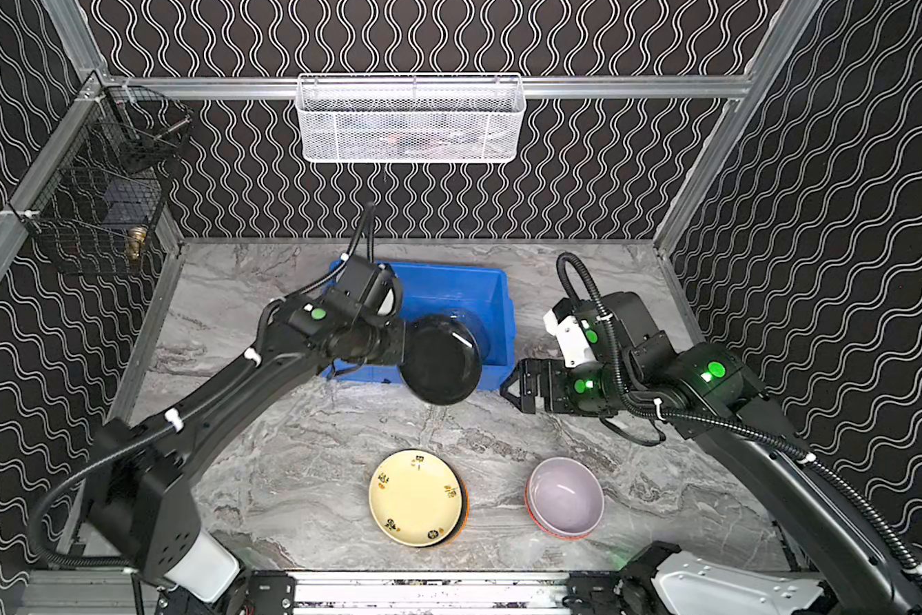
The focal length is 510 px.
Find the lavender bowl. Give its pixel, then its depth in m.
(564, 497), 0.831 m
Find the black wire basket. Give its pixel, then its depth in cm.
(98, 209), 95.2 cm
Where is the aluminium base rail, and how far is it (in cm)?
(283, 606), 75.0 cm
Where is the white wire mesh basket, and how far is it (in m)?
(406, 118), 0.616 m
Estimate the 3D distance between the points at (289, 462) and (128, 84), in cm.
73.4
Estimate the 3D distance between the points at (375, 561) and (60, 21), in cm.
100.7
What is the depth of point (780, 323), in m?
0.877
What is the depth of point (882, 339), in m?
0.691
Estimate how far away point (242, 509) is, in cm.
84.6
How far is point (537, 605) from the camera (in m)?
0.767
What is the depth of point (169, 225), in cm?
120.7
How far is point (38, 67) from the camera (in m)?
0.809
